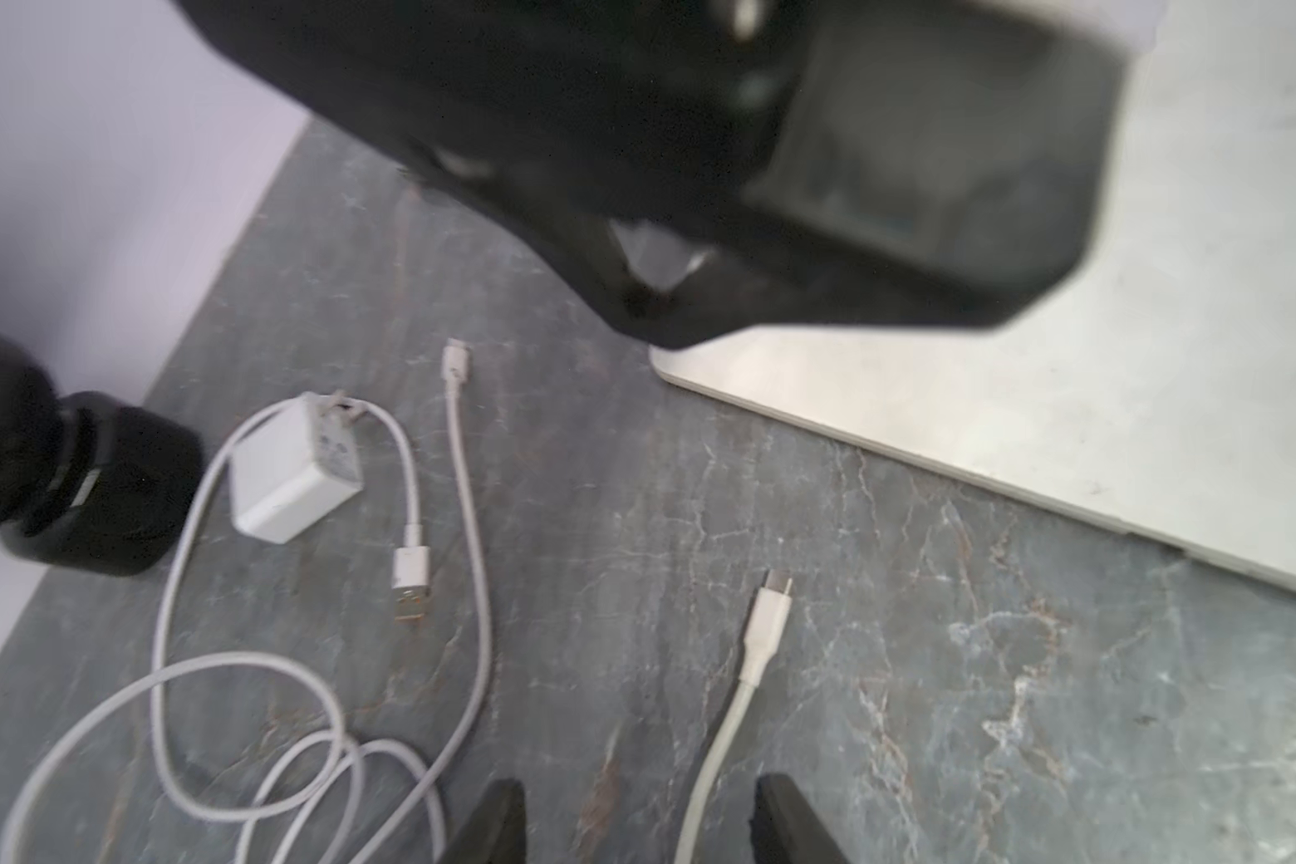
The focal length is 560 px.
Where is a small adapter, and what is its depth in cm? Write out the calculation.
Location: (291, 465)
Edges: (264, 422), (326, 513)
Size in the image = √((326 − 264)² + (513 − 422)²) = 110 px
Actual size ≈ 5.2 cm
Depth = focal length × actual size / size in the image = 560 × 5.2 / 110 = 26.5 cm
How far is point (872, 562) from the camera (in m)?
0.177
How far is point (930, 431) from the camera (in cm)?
17.1
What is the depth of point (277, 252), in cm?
37.8
